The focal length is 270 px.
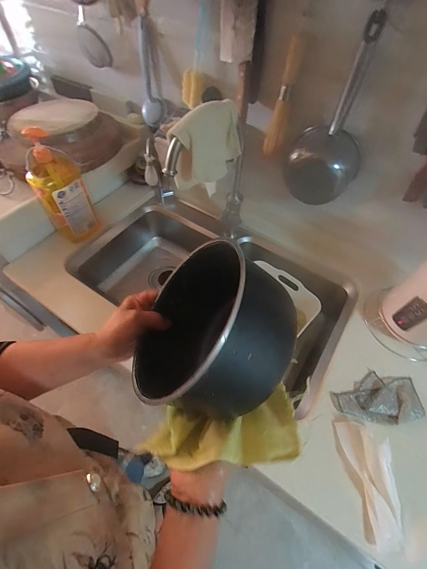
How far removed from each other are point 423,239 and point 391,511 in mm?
541

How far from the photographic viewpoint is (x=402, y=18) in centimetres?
43.8

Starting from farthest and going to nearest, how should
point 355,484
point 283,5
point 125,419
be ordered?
point 125,419 > point 283,5 > point 355,484

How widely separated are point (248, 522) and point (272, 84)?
1477 millimetres

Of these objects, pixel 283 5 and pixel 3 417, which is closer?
pixel 3 417

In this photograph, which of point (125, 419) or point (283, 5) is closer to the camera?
point (283, 5)

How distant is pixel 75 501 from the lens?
0.758 feet

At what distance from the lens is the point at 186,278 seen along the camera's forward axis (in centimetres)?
39.9

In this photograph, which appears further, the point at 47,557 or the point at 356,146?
the point at 356,146

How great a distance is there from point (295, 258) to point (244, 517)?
105.0cm

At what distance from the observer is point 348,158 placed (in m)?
0.60

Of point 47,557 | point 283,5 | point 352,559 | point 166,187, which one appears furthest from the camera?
point 352,559

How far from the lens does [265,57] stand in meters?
0.59

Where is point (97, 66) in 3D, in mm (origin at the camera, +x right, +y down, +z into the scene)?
(-339, -635, 786)

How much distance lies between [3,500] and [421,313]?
0.67m

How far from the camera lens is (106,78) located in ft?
2.64

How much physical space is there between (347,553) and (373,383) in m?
0.93

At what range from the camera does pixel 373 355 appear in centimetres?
60.6

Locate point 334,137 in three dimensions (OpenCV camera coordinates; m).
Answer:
(0.263, -0.318, 0.582)

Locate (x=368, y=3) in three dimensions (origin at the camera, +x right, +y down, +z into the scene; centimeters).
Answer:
(25.8, -46.9, 44.9)

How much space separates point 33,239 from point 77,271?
13.8 centimetres

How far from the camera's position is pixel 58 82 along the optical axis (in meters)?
0.90

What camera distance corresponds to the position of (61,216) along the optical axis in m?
0.70
